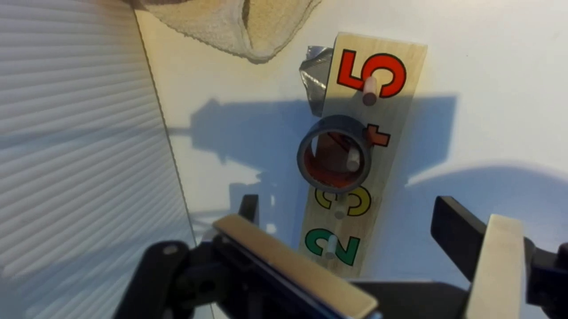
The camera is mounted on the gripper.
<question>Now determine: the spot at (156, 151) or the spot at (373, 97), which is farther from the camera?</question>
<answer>The spot at (156, 151)</answer>
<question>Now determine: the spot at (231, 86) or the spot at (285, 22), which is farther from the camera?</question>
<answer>The spot at (231, 86)</answer>
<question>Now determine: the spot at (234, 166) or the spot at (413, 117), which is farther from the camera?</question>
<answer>The spot at (234, 166)</answer>
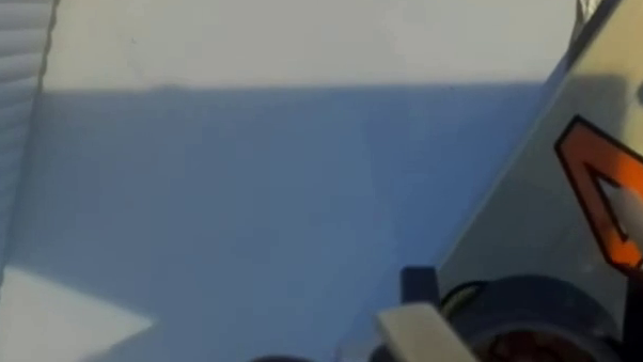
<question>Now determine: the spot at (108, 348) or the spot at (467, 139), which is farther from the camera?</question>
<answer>The spot at (108, 348)</answer>
